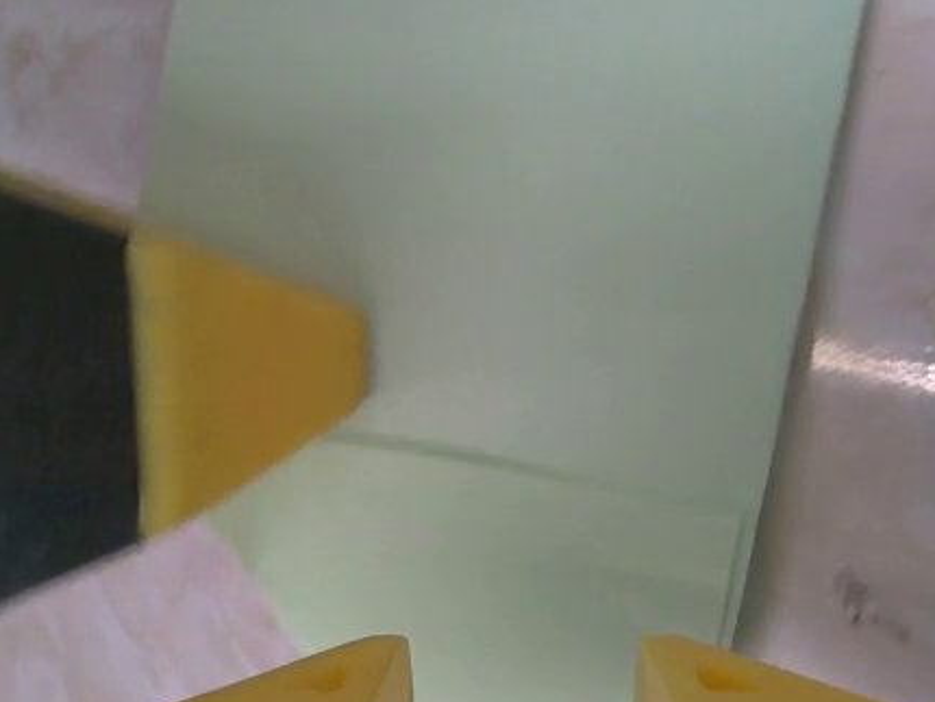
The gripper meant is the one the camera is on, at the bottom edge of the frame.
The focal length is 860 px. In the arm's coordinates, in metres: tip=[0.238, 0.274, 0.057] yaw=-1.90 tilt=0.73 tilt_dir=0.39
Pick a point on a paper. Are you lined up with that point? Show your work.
Paper: pixel (522, 583)
Spot straight below the gripper: (681, 598)
Error right in the image ~ -0.029 m
Error up in the image ~ -0.001 m
Image right, in the arm's axes = (cos(yaw), sin(yaw)) = (cos(-1.90), sin(-1.90)) = (-0.323, -0.946)
Image up, in the arm's axes = (-sin(yaw), cos(yaw)) = (0.946, -0.323)
Move = error right * image right + error up * image up = -0.029 * (-0.323, -0.946) + (-0.001) * (0.946, -0.323) = (0.008, 0.028) m
Goal = tip + move = (0.238, 0.274) + (0.008, 0.028) = (0.246, 0.302) m
Length of the move = sqrt(0.008**2 + 0.028**2) = 0.029 m
Lined up (within 0.02 m)? 0.029 >= 0.02, so no
